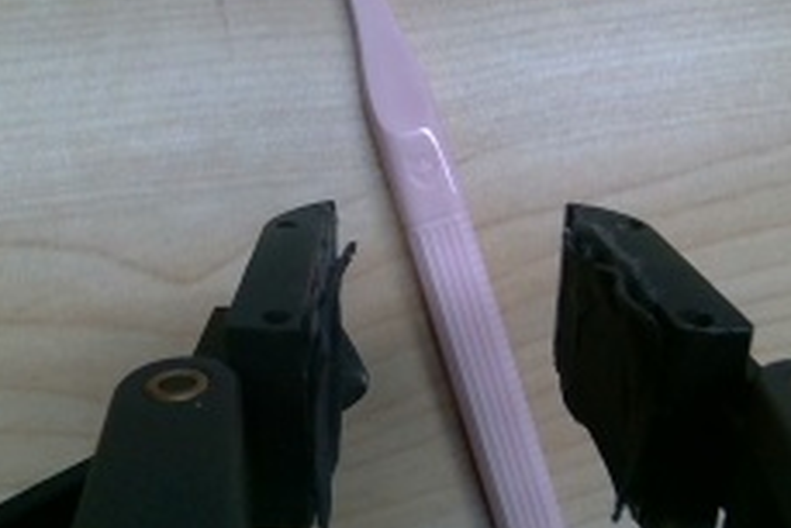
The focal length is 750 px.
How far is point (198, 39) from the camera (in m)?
0.14
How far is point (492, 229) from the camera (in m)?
0.15
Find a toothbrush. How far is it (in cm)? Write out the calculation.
Pixel: (405, 119)
Opposite edges: (412, 248), (471, 230)
Size in the image = √((471 − 412)² + (248 − 230)²) = 62 px
Actual size ≈ 1.2 cm
Depth = focal length × actual size / size in the image = 750 × 1.2 / 62 = 14.5 cm
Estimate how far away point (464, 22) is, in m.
0.15
